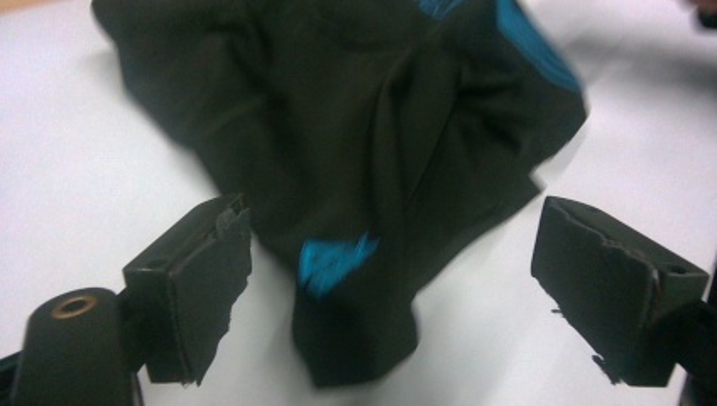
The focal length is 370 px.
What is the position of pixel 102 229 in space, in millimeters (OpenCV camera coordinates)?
(-128, 13, 182)

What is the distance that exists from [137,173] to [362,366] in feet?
0.53

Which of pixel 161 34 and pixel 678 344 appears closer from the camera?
pixel 678 344

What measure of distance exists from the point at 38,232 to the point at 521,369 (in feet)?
0.77

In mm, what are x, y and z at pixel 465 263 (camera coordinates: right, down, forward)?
(55, 31, 188)

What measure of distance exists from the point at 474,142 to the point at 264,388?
185 millimetres

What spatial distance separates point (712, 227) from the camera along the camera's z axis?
0.22 meters

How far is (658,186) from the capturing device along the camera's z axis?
237mm

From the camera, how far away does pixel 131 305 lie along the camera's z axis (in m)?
0.06

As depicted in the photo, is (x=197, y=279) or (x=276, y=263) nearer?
(x=197, y=279)

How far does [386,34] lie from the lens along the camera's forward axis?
301 mm

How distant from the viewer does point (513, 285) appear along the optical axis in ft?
0.60

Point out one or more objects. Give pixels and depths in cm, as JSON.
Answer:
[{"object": "hem", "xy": [355, 339], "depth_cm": 14.2}]

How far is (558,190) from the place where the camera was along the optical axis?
22.7cm

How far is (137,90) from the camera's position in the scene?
0.788 feet

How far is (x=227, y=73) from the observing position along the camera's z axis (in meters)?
0.25

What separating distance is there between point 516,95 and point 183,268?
0.27 meters

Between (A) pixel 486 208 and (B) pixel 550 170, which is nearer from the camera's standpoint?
(A) pixel 486 208
